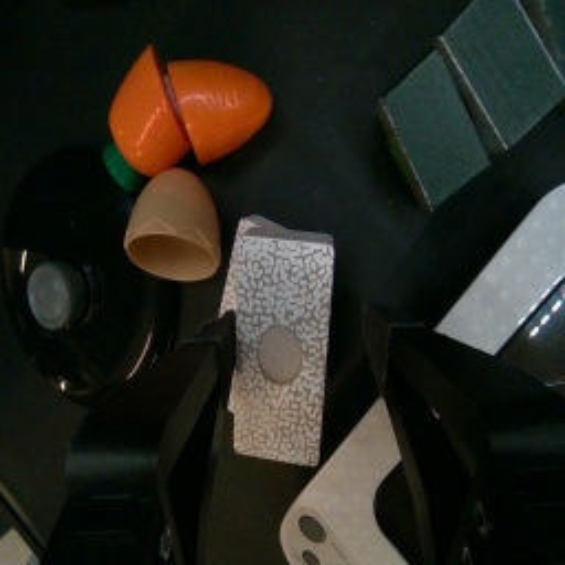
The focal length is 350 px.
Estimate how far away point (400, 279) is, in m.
0.16
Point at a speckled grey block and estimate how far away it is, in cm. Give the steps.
Location: (276, 336)
Edges: (239, 337), (324, 343)
Span in the image = √((324 − 239)² + (343 − 337)²) = 85 px
Physical span ≈ 3.5 cm
Depth = focal length × physical span ÷ span in the image = 350 × 3.5 ÷ 85 = 14.4 cm
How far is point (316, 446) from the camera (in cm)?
14.3
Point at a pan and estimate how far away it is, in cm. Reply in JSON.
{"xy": [62, 292], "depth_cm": 17.2}
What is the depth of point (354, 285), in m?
0.16
